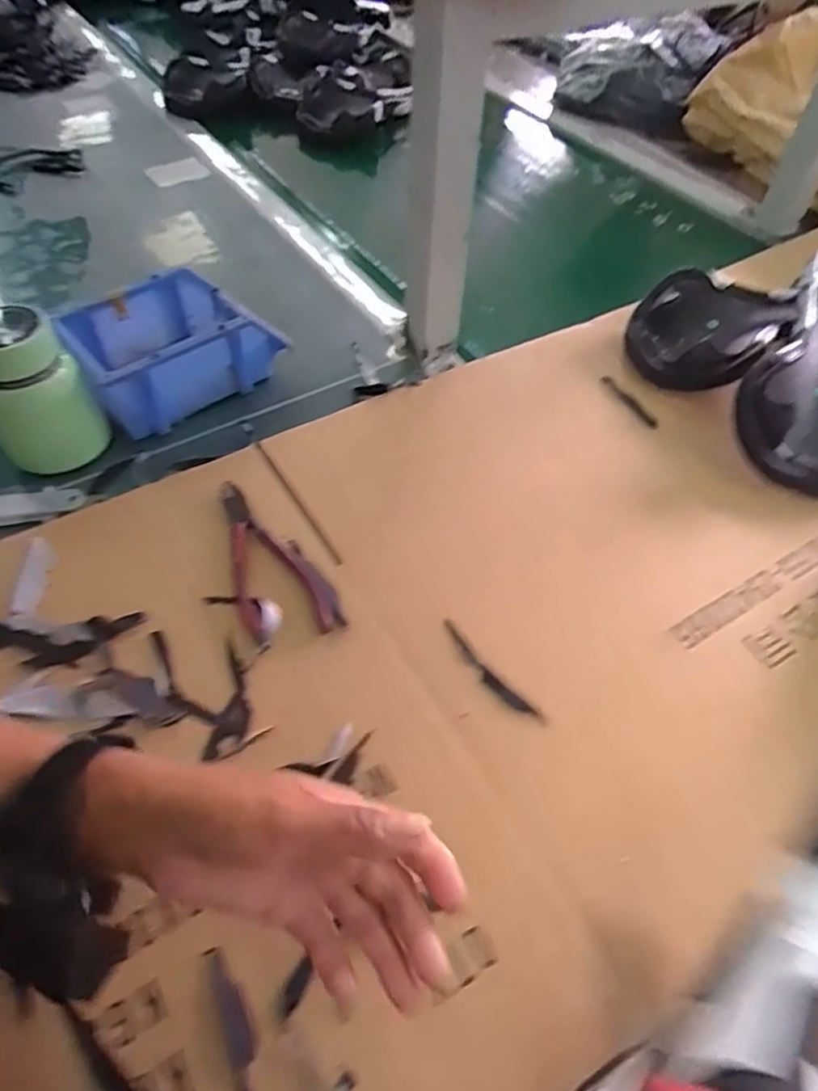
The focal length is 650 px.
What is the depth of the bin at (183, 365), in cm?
60.8
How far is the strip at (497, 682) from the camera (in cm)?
43.8
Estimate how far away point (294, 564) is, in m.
0.481
